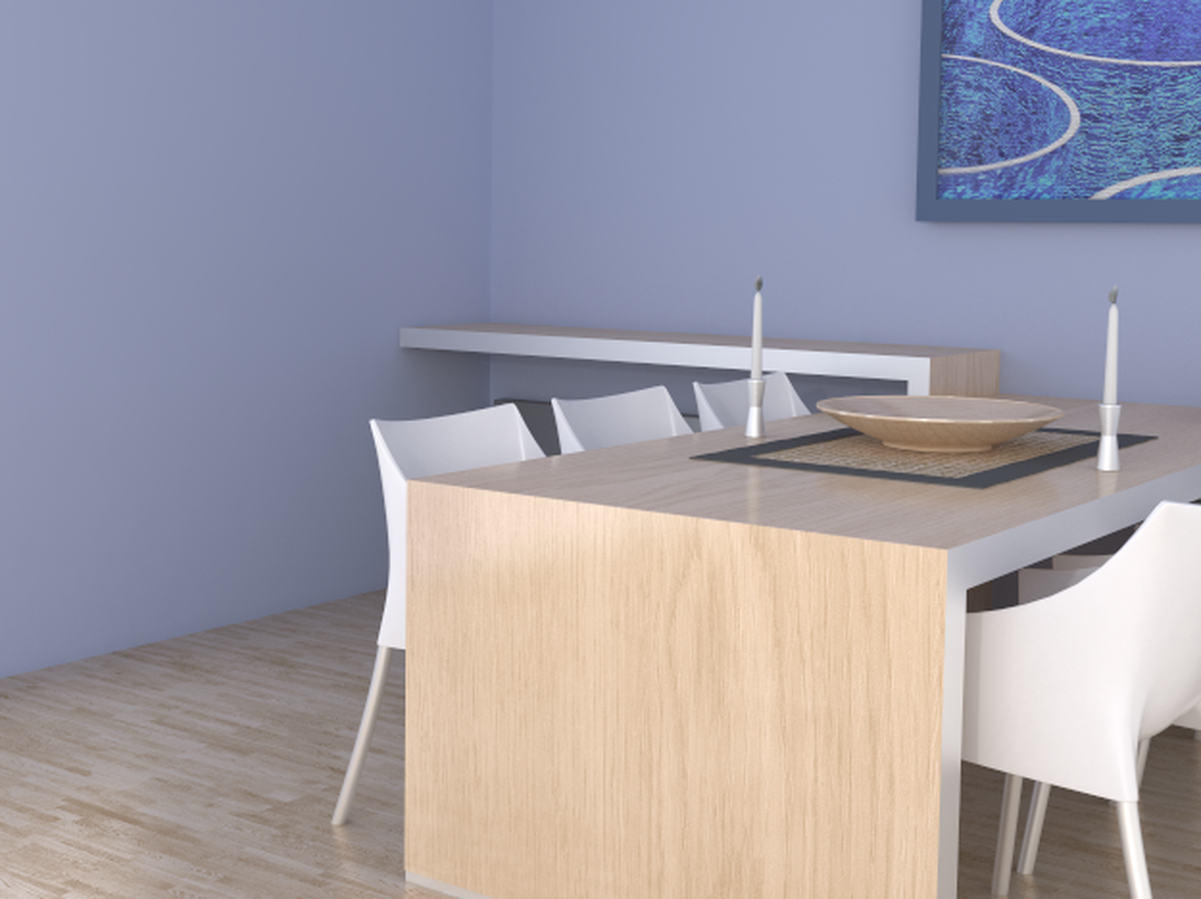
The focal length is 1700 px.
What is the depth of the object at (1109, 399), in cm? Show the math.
Edges: (1112, 289), (1108, 471)
Real size ≈ 34.0 cm
Size in pixels = sqrt((1112 - 1108)^2 + (471 - 289)^2) = 182 px
Distance = focal length * real size / size in pixels = 1700 * 34.0 / 182 = 317.6 cm
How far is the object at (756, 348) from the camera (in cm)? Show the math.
Edges: (758, 277), (754, 438)
Real size ≈ 34.5 cm
Size in pixels = sqrt((758 - 754)^2 + (438 - 277)^2) = 161 px
Distance = focal length * real size / size in pixels = 1700 * 34.5 / 161 = 364.3 cm
